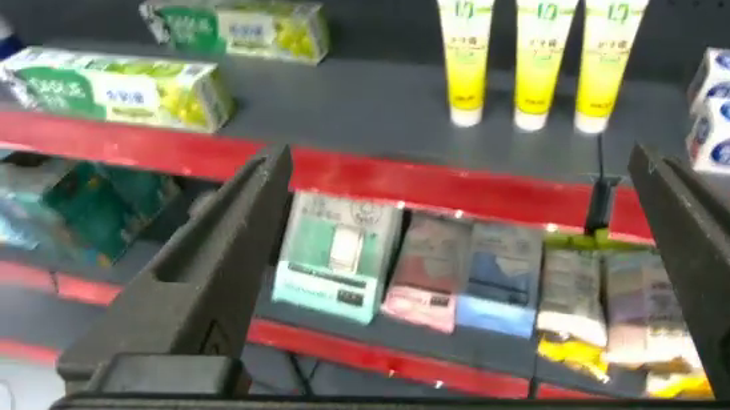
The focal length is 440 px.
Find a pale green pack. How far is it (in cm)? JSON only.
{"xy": [203, 23], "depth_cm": 48.7}
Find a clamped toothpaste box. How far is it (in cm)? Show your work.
Position in the image: (498, 298)
Endpoints: (470, 271), (539, 285)
Apparent size = sqrt((539 - 470)**2 + (285 - 271)**2) = 70 px
Actual size ~ 10.8 cm
Depth = focal length * actual size / apparent size = 440 * 10.8 / 70 = 67.9 cm
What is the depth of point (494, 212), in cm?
34.8
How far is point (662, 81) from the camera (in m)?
0.418
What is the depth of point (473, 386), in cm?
66.8
